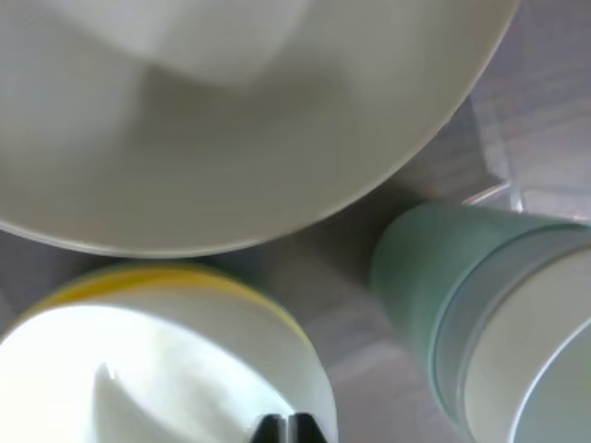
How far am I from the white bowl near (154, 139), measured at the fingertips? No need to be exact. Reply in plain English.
Straight-line range from the fingertips to the white bowl near (154, 139): 0.12 m.
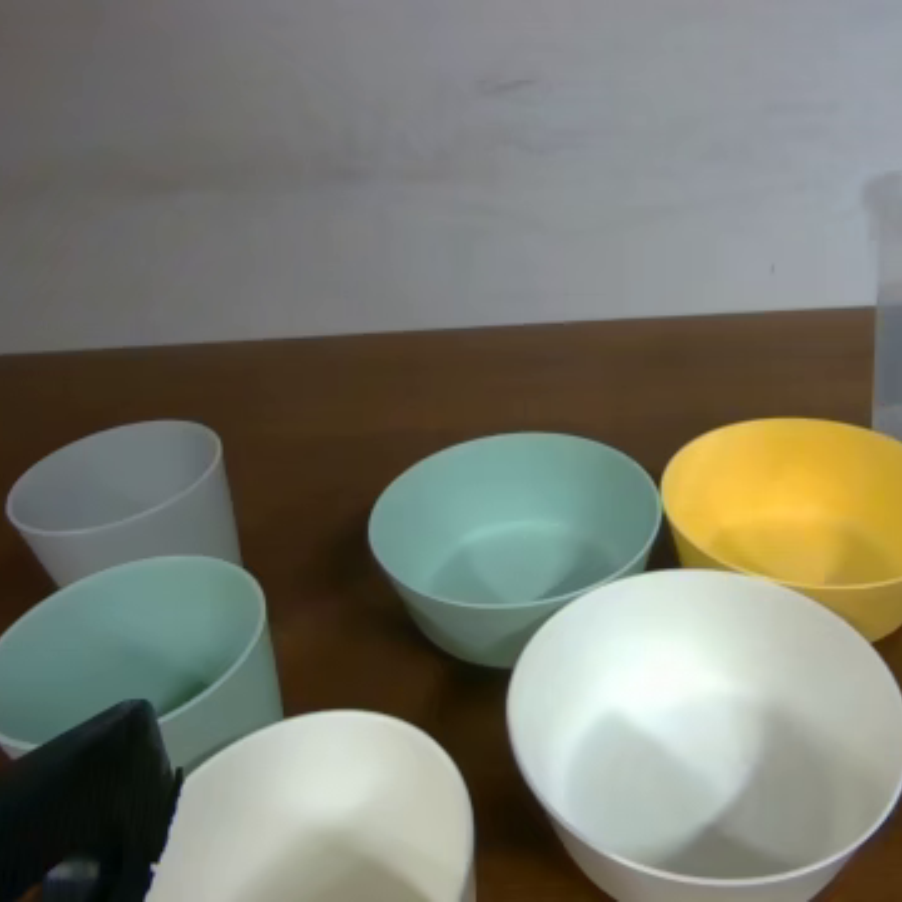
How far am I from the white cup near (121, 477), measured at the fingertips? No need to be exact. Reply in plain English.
Straight-line range from the fingertips to the white cup near (121, 477): 0.30 m.
